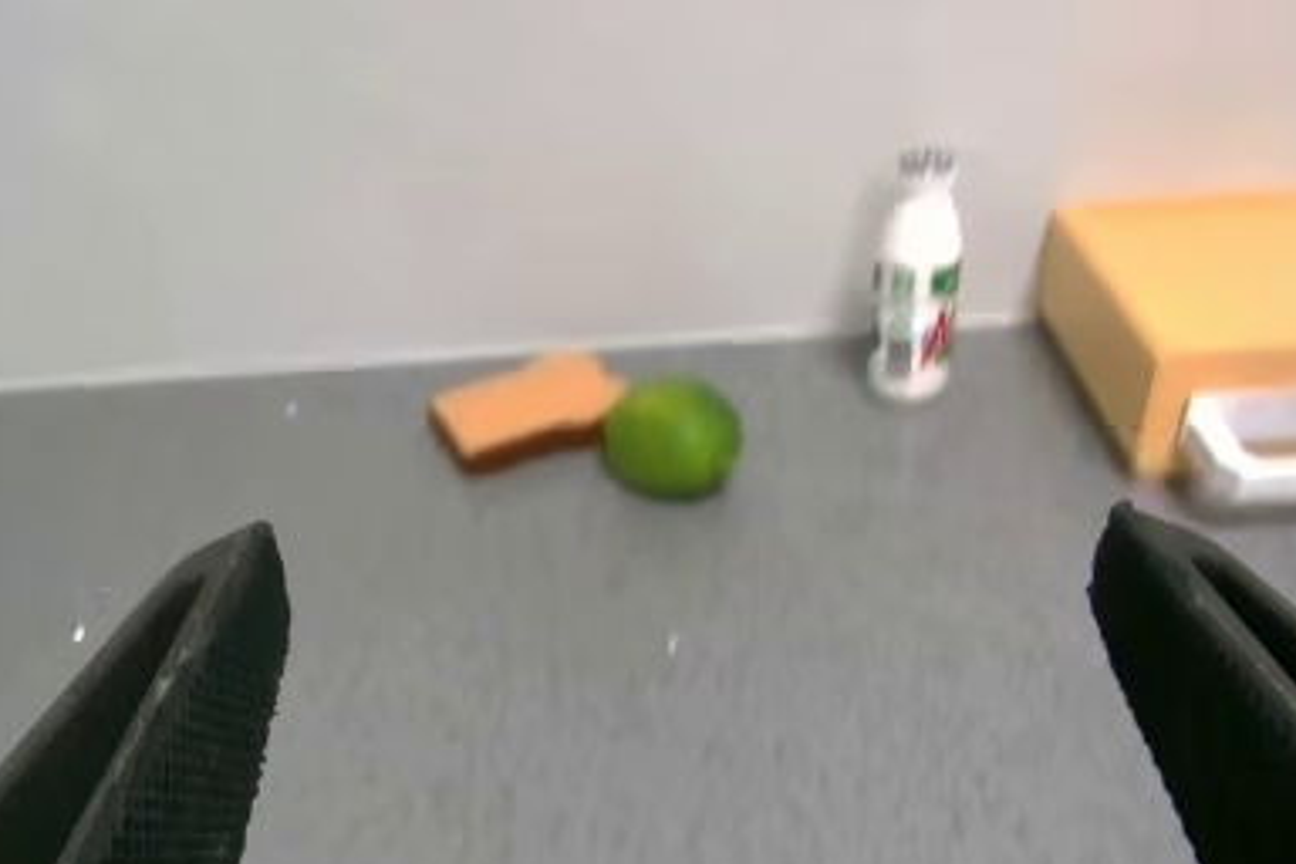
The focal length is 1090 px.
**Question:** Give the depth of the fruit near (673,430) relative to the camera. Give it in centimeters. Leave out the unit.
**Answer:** 59.6

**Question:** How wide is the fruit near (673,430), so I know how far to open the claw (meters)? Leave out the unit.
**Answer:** 0.077

